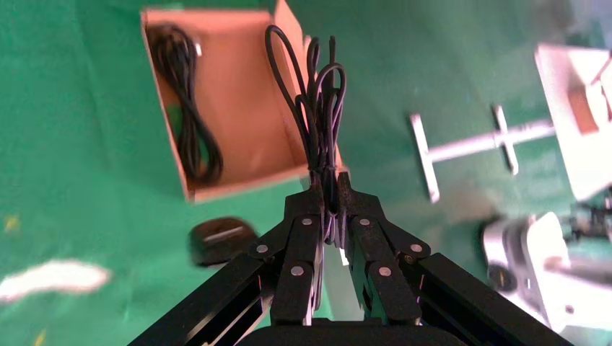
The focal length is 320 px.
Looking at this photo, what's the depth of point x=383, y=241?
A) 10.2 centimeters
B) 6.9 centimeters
A
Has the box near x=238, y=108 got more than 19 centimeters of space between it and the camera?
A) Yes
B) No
A
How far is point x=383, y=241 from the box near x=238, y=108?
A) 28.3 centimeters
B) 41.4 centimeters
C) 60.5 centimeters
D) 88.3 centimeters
B
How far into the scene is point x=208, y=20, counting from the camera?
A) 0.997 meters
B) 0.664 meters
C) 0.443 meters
C
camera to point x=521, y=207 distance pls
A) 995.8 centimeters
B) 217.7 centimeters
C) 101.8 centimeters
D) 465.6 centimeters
B
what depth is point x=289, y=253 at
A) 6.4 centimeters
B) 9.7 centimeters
B
